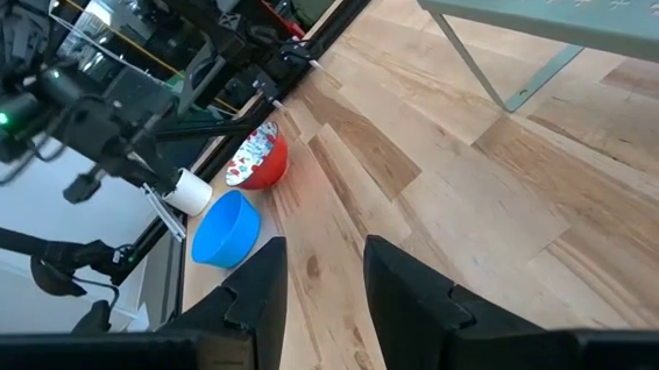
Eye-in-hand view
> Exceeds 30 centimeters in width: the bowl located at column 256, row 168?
no
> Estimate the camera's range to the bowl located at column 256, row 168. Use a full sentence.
Along the camera's viewing axis, the bowl located at column 256, row 168 is 0.573 meters out.
